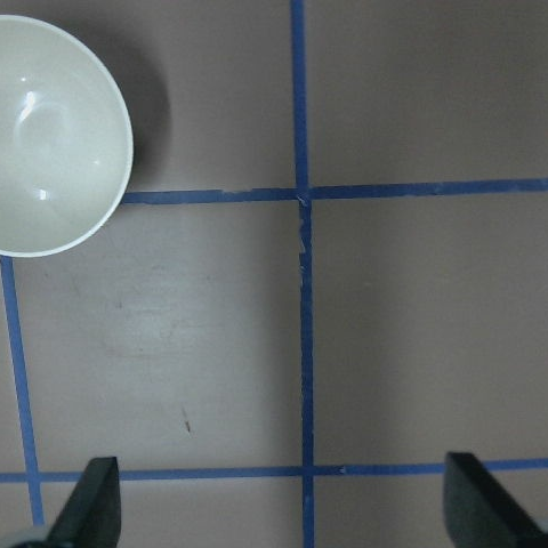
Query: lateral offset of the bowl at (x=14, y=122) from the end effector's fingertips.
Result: It comes to 18.5 centimetres to the left.
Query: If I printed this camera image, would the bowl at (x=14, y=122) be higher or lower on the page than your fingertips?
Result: The bowl at (x=14, y=122) is higher in the camera image.
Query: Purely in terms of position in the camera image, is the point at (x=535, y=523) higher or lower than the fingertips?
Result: In the camera image, the point at (x=535, y=523) appears lower than the fingertips.
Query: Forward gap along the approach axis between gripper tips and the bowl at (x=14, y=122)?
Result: About 26.2 centimetres, forward only.
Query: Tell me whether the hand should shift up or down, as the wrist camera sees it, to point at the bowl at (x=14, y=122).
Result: Up from the camera's view.
